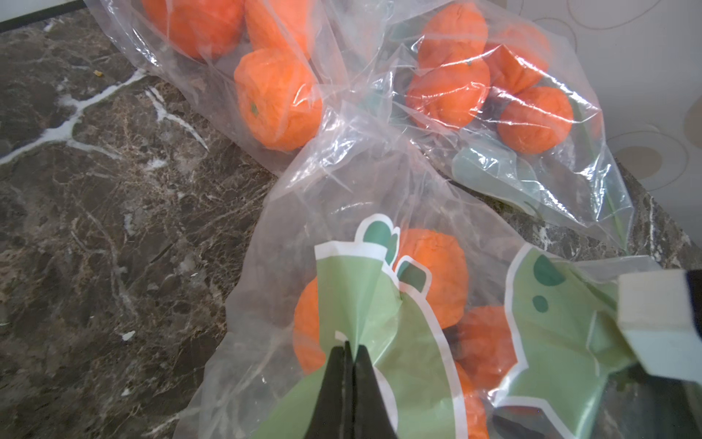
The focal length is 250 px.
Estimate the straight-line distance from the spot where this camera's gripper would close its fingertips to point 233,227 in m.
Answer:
0.143

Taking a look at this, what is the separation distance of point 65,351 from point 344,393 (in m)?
0.194

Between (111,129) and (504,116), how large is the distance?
0.326m

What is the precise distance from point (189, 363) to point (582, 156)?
34.0 cm

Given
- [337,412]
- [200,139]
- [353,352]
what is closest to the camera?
[337,412]

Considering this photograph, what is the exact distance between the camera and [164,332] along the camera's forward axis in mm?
167

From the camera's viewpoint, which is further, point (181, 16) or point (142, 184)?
point (142, 184)

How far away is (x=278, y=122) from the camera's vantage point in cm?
16.8

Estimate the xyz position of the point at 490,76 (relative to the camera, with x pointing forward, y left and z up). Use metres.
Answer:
(0.214, -0.124, 0.116)

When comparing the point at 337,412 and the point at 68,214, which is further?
the point at 68,214

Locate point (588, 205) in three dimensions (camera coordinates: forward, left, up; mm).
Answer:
(218, -214, 11)

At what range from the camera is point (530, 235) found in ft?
0.904

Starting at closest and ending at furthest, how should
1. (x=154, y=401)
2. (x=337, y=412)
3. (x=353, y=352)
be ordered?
(x=337, y=412), (x=353, y=352), (x=154, y=401)

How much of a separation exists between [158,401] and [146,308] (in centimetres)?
5.6

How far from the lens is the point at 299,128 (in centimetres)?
16.5

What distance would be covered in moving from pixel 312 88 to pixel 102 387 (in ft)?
0.726

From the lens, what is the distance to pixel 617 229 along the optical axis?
21.9 cm

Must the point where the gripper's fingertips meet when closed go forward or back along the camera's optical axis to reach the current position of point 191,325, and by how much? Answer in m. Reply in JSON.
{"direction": "forward", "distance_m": 0.077}

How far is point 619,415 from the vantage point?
0.240m

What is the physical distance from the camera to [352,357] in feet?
0.283

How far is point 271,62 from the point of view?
0.557 feet

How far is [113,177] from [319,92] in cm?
16.6

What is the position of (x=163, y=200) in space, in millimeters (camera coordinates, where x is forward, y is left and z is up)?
(189, 142, 13)

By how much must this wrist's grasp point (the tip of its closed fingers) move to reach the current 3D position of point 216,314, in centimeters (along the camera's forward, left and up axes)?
(8.2, 9.5, -1.4)

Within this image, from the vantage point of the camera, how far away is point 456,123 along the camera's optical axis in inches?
8.95

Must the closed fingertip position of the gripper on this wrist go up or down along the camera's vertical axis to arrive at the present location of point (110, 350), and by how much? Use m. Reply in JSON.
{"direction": "down", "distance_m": 0.029}

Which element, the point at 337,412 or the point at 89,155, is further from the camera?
the point at 89,155
